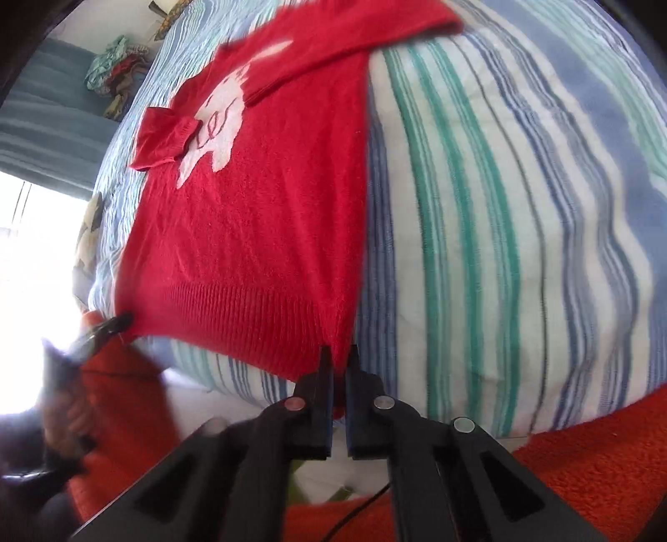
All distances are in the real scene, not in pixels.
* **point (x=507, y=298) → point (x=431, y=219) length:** 0.06 m
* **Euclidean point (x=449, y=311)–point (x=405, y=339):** 0.03 m
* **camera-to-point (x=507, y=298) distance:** 0.11 m
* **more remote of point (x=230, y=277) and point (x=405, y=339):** Point (x=230, y=277)
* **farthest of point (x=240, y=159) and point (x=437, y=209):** Point (x=240, y=159)
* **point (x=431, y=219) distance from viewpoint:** 0.13 m
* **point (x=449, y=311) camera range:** 0.12 m
